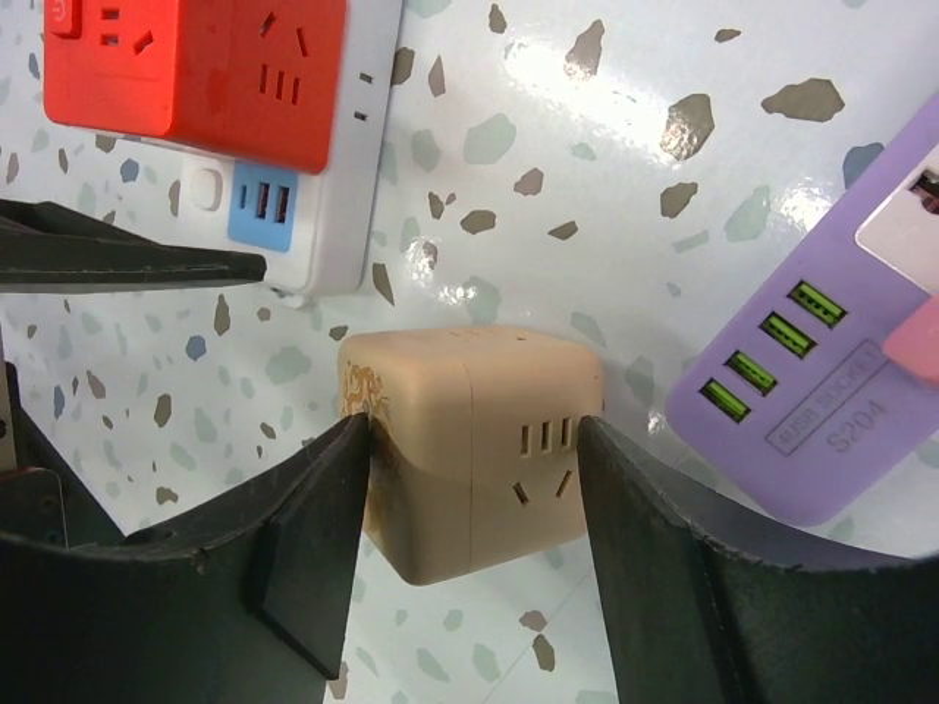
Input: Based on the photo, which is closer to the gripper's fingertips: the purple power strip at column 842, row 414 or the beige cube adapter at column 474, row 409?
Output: the beige cube adapter
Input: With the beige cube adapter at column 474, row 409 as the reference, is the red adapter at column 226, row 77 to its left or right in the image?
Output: left
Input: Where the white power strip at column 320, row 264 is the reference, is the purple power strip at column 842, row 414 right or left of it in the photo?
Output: right
